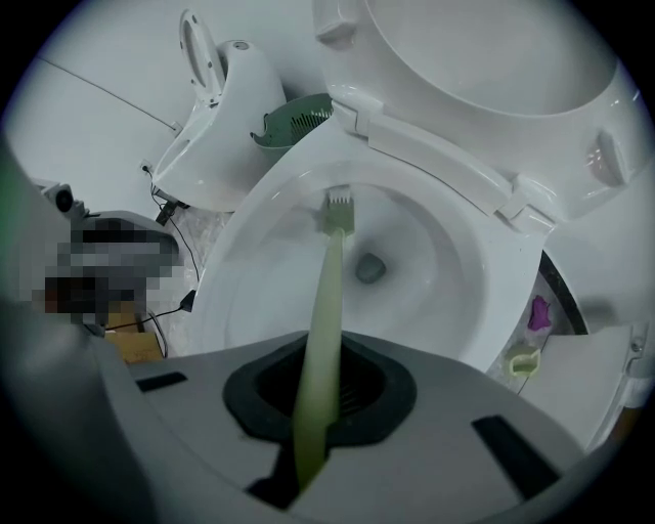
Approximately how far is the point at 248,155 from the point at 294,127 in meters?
0.228

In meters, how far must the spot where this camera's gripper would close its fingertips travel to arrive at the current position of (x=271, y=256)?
0.174

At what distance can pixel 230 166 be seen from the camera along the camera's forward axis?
0.483m

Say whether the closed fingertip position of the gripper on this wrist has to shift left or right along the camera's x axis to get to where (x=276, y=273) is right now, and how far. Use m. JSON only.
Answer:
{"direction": "left", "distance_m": 0.084}

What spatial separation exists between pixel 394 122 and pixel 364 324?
1.098 feet

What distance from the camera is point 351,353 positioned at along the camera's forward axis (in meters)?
0.072

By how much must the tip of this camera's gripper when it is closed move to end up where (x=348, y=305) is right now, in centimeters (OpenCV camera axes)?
(5.5, 5.9, 23.9)

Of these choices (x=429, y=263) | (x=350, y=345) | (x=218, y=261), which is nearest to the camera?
(x=350, y=345)

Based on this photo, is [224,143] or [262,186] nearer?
[262,186]

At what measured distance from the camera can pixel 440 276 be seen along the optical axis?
22.2 cm

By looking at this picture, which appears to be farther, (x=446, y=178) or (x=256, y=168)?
(x=256, y=168)

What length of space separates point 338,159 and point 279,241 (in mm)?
151

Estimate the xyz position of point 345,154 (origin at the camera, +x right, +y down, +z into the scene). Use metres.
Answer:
(0.024, -0.138, 0.184)

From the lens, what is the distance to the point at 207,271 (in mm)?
177

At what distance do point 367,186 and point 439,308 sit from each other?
0.225 metres

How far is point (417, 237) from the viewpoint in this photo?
0.853ft

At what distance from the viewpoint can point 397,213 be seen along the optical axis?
26.6cm

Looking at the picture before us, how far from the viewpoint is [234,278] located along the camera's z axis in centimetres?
19.8

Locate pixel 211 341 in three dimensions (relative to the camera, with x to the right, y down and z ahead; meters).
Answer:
(-0.160, 0.116, 0.168)

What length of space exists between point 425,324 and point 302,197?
0.270m

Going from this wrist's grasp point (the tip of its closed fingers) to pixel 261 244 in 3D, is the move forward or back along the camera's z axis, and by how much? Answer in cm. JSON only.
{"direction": "forward", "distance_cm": 11.3}

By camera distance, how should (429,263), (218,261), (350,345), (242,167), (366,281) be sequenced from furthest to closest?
(242,167) → (366,281) → (429,263) → (218,261) → (350,345)

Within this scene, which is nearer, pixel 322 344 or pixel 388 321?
pixel 322 344

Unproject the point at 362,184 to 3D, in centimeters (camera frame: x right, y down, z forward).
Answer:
(5.5, -11.4, 22.7)

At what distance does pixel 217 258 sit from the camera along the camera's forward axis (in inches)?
7.07

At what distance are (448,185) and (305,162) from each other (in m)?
0.185

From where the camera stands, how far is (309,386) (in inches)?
2.47
